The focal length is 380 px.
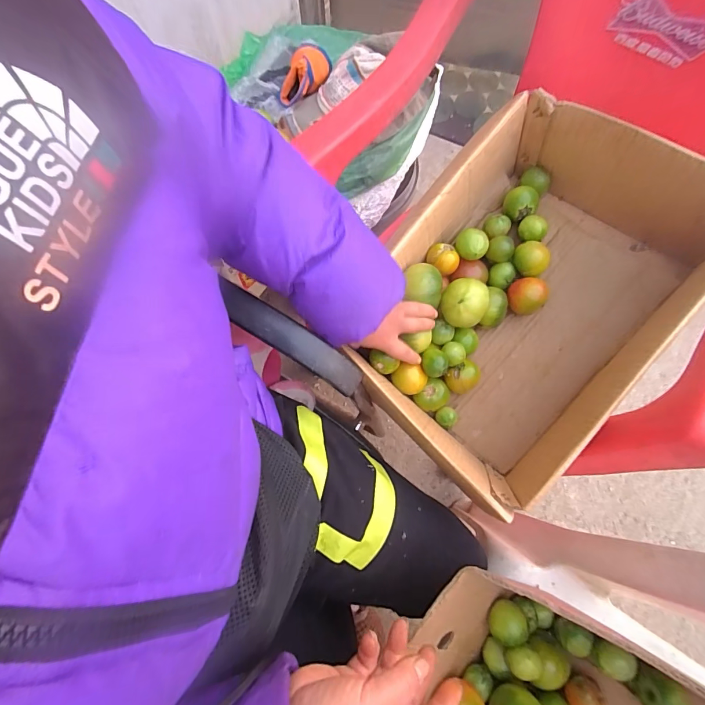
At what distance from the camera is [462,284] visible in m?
0.50

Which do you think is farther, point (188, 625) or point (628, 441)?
point (628, 441)

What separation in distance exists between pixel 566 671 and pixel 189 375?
51.6 centimetres

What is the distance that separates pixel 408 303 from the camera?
462 millimetres

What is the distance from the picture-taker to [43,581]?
0.12 metres

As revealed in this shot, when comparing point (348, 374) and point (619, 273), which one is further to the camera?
point (619, 273)

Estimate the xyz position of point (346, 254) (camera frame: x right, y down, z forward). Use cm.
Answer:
(-0.5, -9.3, 36.7)

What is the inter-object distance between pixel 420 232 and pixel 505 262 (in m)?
0.14

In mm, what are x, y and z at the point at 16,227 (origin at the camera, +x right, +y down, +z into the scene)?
(-106, -39, 121)

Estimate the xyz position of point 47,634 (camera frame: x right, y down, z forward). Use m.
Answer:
(-0.096, 0.089, 0.121)

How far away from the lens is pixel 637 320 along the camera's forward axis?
0.51 m

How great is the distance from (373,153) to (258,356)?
14.90 inches

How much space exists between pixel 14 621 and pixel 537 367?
568mm

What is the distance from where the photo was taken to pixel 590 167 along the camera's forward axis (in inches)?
19.99

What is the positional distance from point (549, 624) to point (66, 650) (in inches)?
20.13

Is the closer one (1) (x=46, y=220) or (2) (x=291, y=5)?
(1) (x=46, y=220)

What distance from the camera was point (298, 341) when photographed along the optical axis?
40.3 cm

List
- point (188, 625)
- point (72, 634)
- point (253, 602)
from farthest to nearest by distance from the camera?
point (253, 602), point (188, 625), point (72, 634)

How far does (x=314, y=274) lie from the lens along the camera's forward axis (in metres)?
0.36

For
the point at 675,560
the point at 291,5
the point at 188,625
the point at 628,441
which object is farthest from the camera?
the point at 291,5

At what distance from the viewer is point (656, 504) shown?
0.94 m

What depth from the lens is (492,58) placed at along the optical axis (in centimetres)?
138.9

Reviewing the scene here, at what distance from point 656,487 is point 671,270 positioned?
698 mm
